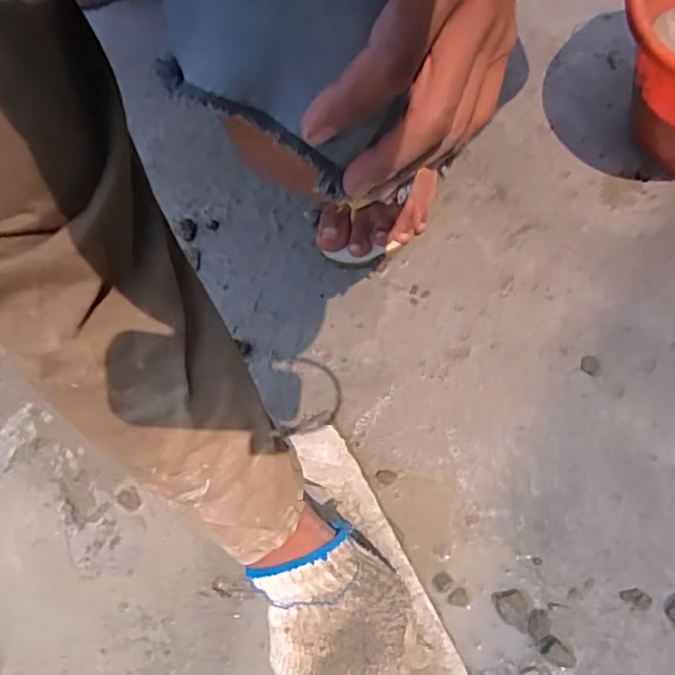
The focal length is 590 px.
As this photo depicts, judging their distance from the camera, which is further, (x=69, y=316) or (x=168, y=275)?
(x=168, y=275)

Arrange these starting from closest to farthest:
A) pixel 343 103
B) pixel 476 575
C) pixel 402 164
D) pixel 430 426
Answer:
pixel 343 103, pixel 402 164, pixel 476 575, pixel 430 426

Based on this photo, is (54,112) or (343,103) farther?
(54,112)

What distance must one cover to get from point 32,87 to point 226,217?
1.357ft

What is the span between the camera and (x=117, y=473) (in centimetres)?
58.5

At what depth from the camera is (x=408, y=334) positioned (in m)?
0.583

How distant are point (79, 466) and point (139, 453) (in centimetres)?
30.1

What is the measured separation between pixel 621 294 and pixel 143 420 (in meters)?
0.460

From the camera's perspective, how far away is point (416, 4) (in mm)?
227

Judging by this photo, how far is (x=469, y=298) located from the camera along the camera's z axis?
0.587 m

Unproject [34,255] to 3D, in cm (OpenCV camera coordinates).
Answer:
(-13.0, -3.4, 28.8)

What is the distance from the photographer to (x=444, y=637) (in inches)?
17.80

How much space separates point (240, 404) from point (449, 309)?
28.9 cm

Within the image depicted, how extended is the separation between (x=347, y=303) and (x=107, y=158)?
0.327 meters

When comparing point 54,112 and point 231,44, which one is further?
point 54,112

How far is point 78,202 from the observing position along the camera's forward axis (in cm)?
29.9

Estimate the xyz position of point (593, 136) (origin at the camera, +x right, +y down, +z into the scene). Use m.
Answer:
(0.283, -0.217, 0.640)

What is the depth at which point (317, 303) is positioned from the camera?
62.0cm

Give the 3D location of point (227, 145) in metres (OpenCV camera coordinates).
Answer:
(-0.118, -0.214, 0.730)

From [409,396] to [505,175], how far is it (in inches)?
10.73

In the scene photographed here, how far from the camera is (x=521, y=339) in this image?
1.845ft

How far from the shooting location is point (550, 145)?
0.653m

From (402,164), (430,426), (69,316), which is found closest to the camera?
(402,164)
